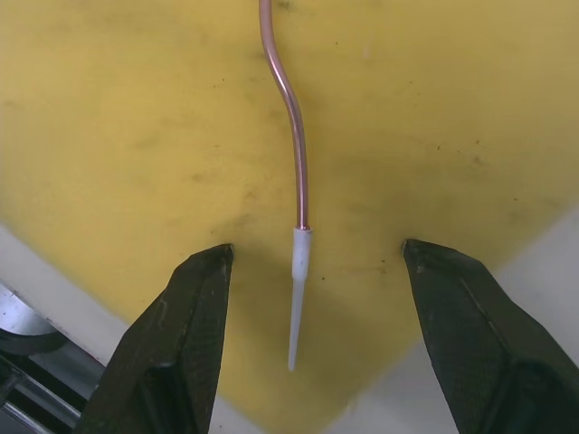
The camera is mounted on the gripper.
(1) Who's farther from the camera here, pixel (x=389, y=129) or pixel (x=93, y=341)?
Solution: pixel (x=93, y=341)
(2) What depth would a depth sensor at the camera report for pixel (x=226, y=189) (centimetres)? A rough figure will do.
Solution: 10
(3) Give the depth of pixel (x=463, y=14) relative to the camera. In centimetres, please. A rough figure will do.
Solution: 9
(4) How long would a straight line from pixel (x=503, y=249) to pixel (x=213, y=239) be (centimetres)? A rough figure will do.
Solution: 9
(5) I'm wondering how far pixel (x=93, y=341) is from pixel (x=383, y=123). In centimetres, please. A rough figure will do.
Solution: 12
